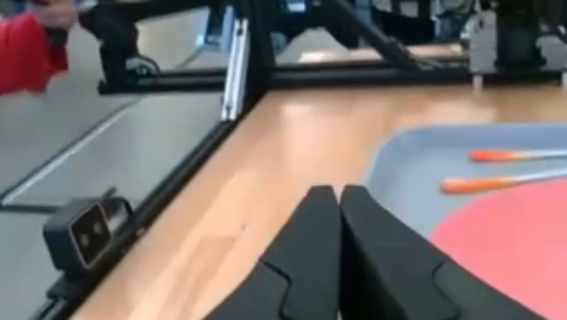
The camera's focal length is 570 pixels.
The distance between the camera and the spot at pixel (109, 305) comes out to 440 millimeters.
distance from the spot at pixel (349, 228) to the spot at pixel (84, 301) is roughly 419 millimeters
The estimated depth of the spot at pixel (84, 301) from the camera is 458 millimeters.
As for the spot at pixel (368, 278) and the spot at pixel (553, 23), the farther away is the spot at pixel (553, 23).
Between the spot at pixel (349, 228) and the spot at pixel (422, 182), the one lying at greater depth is the spot at pixel (422, 182).
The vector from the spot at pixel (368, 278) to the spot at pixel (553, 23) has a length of 731 millimeters.
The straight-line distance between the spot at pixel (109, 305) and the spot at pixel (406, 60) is 525 millimeters.
